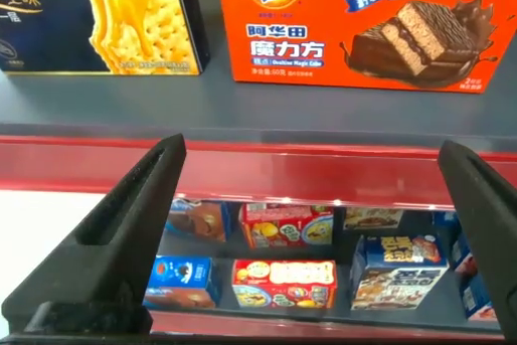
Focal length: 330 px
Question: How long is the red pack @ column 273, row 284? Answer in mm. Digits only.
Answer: 147

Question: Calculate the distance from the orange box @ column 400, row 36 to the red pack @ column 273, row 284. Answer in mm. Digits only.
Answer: 368

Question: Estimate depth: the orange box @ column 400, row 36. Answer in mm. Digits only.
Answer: 215

